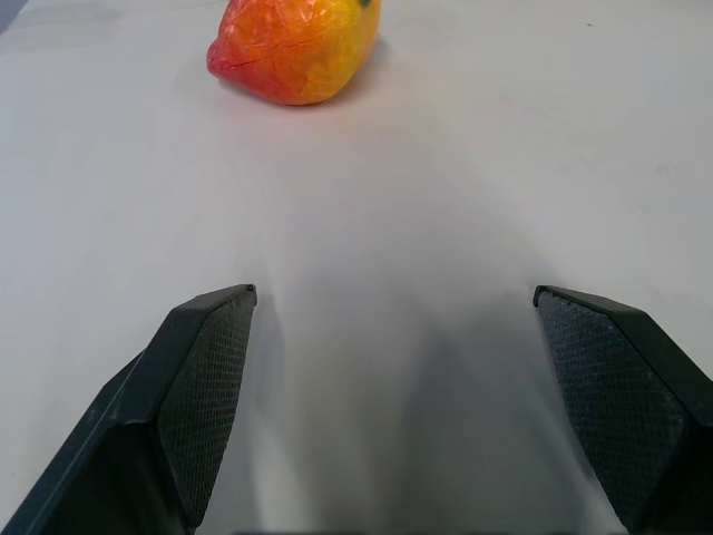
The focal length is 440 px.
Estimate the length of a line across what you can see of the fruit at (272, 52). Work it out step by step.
True size ≈ 6.2 cm
Endpoints: (207, 52), (370, 52)
Apparent size = 370 − 207 = 163 px
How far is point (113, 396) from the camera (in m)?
0.062
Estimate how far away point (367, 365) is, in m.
0.101
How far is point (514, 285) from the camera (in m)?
0.111
